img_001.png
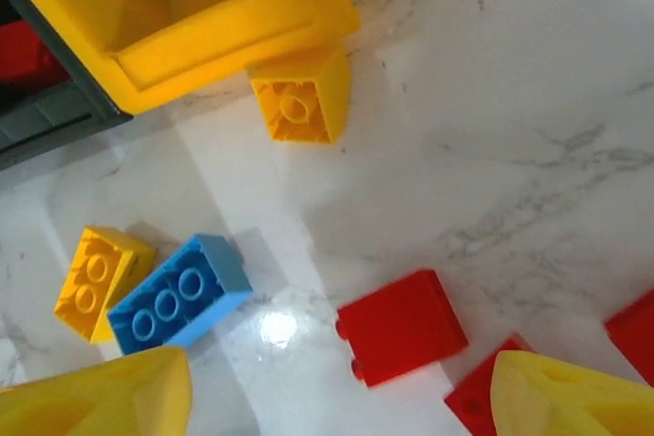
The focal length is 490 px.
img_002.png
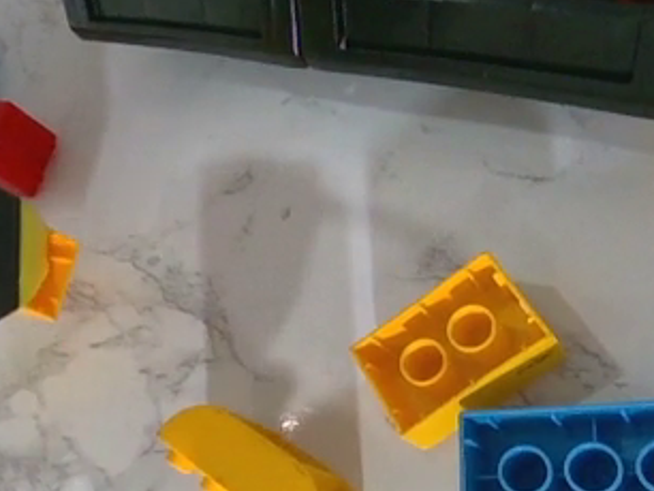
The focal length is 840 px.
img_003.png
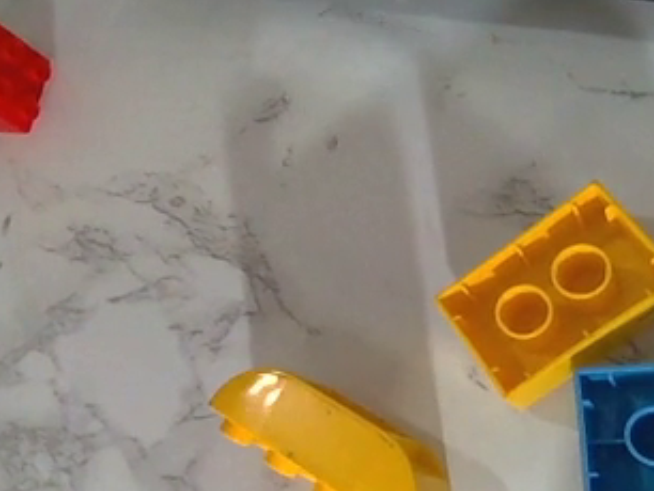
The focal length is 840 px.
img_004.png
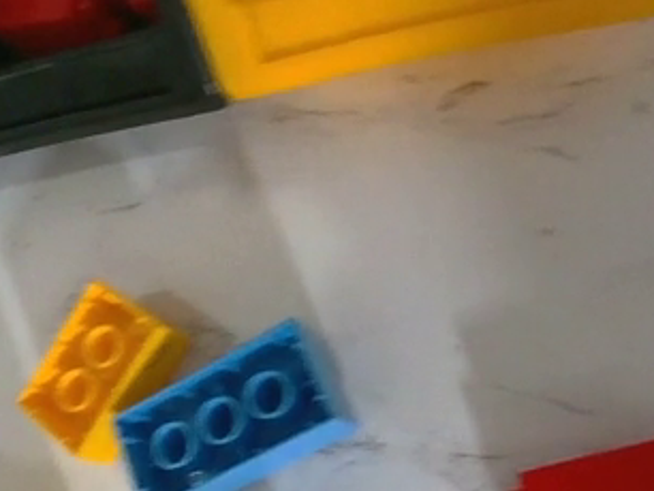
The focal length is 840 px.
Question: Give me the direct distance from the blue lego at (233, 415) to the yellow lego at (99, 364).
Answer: 49 millimetres

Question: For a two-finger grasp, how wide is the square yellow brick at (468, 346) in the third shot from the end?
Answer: 47 millimetres

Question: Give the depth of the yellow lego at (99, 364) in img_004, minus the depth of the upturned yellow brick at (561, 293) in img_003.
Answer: 61 millimetres

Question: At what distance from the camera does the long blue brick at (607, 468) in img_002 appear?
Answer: 201 millimetres

